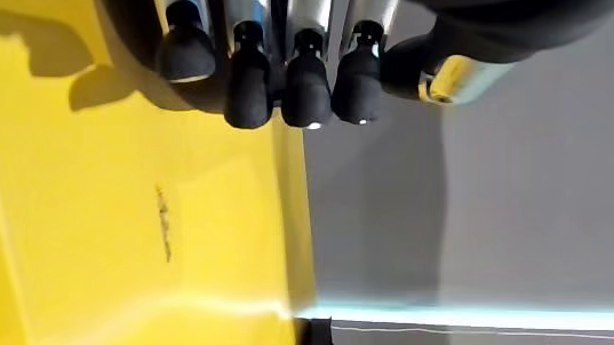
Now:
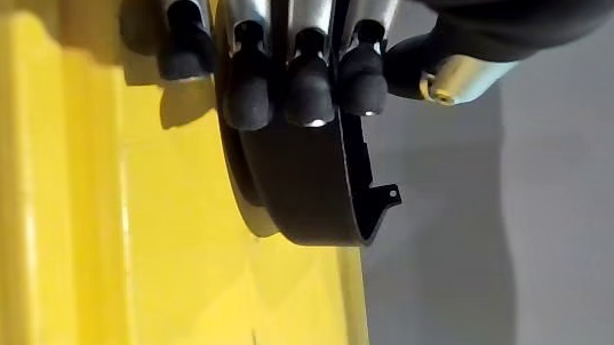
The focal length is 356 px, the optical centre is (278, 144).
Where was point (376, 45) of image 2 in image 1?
on the gripper
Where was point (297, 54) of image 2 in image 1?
on the gripper
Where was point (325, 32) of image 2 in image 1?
on the gripper
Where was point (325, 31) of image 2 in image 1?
on the gripper
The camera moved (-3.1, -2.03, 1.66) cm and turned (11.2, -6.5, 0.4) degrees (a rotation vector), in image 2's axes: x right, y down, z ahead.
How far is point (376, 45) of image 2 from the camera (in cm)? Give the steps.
Same point in image 1: it moves with the camera, so can't triangulate
Estimated depth ~ 11.3 cm
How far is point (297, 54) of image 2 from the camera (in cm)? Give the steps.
Same point in image 1: it moves with the camera, so can't triangulate
Estimated depth ~ 11.0 cm
